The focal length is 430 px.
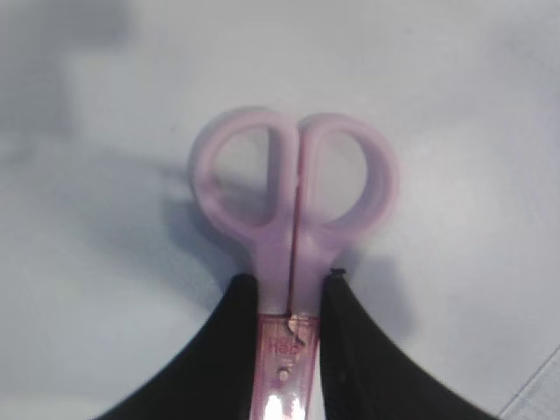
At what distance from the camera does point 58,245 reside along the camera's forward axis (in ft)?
0.363

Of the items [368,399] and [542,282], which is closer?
[368,399]

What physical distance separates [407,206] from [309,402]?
6.1 centimetres

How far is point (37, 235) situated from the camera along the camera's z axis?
0.110 m

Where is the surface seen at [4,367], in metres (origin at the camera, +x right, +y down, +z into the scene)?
(-0.075, 0.047, 0.118)

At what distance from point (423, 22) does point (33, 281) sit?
11.8 centimetres

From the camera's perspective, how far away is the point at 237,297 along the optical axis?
10.4cm

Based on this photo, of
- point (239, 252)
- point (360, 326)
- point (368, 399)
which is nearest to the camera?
point (368, 399)

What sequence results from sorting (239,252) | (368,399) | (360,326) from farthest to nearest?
(239,252), (360,326), (368,399)

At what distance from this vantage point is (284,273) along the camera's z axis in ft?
0.367

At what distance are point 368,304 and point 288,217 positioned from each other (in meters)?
0.036

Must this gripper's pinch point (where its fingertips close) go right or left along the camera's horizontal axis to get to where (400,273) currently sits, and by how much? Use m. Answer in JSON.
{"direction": "right", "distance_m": 0.031}

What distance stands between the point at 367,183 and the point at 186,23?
0.058 meters

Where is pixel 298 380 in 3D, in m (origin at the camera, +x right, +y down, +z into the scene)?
(0.005, 0.050, 0.117)

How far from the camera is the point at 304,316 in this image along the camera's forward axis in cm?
11.4

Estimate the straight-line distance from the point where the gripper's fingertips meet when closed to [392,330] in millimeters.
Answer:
31

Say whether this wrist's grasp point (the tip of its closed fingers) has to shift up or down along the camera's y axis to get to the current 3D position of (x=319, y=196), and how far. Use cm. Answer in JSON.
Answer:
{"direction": "up", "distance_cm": 3.2}

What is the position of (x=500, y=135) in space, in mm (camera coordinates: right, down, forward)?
(57, -16, 112)

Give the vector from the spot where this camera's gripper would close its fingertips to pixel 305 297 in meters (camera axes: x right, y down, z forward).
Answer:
(0.004, -0.005, -0.007)

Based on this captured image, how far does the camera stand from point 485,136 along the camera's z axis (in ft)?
0.368

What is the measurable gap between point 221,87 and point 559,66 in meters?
0.085

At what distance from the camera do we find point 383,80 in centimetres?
10.7

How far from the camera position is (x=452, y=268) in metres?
0.120

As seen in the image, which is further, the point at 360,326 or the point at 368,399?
the point at 360,326

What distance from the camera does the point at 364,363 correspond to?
0.253 feet

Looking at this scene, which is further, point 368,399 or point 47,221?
point 47,221
